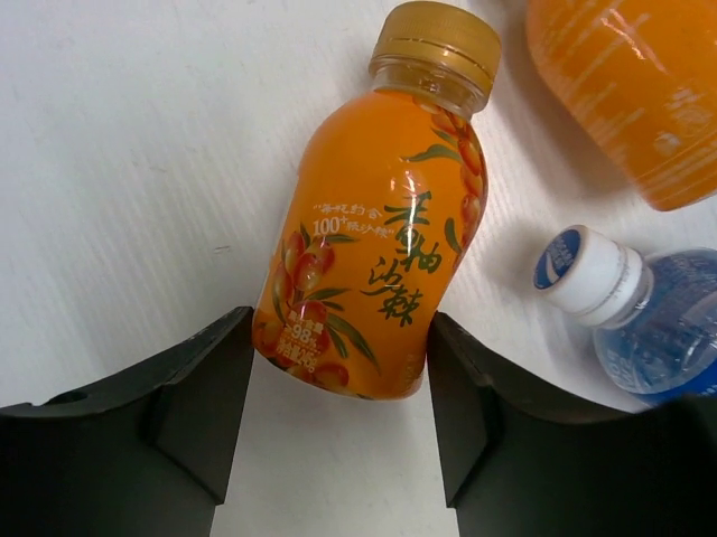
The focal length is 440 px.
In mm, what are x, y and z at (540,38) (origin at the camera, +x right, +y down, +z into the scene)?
(63, -82, 151)

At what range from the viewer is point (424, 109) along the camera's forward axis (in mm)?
127

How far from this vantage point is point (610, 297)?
0.150 m

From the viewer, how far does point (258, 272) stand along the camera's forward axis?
18.6 centimetres

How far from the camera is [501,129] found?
18.3cm

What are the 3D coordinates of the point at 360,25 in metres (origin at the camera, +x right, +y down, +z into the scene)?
(0.001, -0.101, 0.176)

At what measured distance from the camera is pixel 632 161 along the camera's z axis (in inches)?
5.76

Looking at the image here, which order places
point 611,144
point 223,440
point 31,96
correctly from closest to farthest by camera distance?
1. point 223,440
2. point 611,144
3. point 31,96

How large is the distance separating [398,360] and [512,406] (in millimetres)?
61

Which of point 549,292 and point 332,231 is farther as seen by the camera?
point 549,292

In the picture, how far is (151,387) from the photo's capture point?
0.264 feet

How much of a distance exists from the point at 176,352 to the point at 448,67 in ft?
0.352

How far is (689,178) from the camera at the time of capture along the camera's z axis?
0.446ft

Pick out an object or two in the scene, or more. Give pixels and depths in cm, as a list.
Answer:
- blue bottle (651, 324): 15.1 cm

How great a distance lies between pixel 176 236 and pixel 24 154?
0.068 meters

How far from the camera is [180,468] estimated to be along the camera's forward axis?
8.7 cm

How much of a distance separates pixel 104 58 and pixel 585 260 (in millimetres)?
197

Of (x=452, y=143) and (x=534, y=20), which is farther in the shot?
(x=534, y=20)
